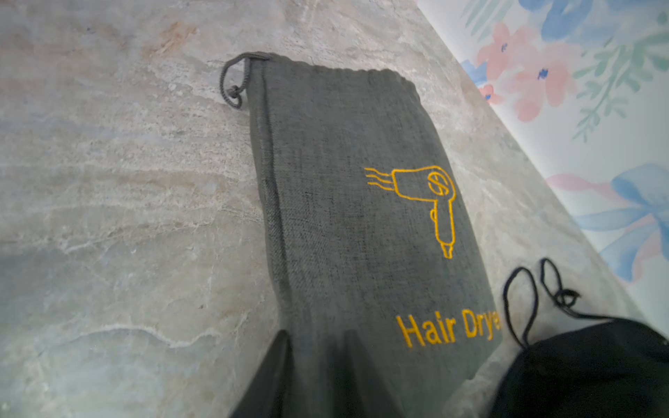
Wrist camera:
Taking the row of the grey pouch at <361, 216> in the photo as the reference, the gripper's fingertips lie below it.
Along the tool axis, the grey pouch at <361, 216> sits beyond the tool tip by 6.7 cm.
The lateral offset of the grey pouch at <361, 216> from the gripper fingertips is 2.5 cm right.
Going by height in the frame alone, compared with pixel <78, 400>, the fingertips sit higher.
